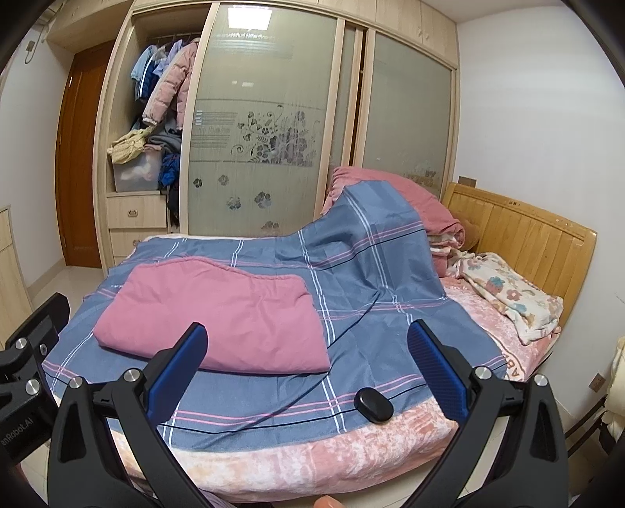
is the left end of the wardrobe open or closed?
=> It's open, with the clothes inside showing.
How far does the spot at pixel (429, 79) sit from the bed located at (313, 461), in inches? A rough figure will do. Leave out the unit.
=> 84
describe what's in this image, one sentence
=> A bedroom seen from between two pairs of black gripper fingers with blue pads, with bedding spread over a wooden-headboard bed and a sliding-door wardrobe full of clothes behind it.
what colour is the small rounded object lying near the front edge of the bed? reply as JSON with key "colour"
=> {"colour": "black"}
